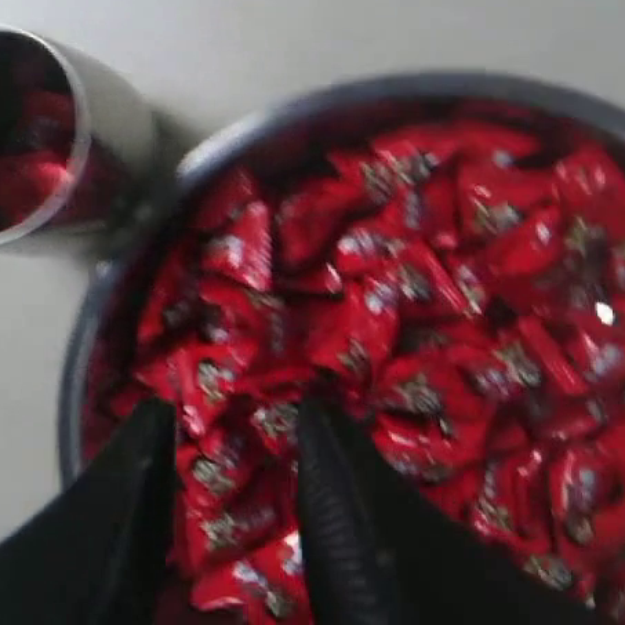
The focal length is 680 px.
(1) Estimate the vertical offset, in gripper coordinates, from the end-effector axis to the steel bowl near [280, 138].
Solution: You'd move 33 mm up.
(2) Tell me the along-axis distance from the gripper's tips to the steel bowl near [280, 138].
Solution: Roughly 122 mm ahead of the tips.
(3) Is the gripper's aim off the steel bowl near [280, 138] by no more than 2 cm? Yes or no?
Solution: no
